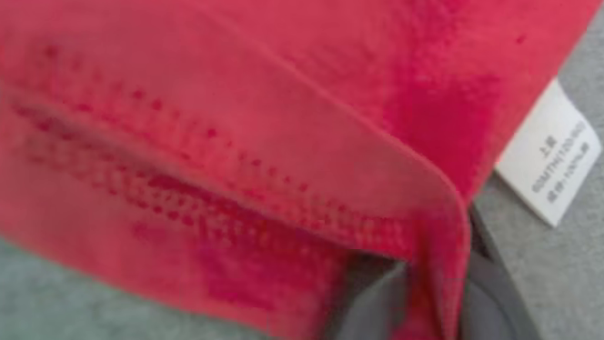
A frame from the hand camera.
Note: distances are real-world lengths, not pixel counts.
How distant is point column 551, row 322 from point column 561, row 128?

4.4 cm

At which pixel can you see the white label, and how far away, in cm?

column 548, row 153, 9.4 cm

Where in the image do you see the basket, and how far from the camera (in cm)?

The camera can't see the basket from here.

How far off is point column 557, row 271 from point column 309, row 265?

5.8 cm

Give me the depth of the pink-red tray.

This image doesn't seem to have a pink-red tray in it.

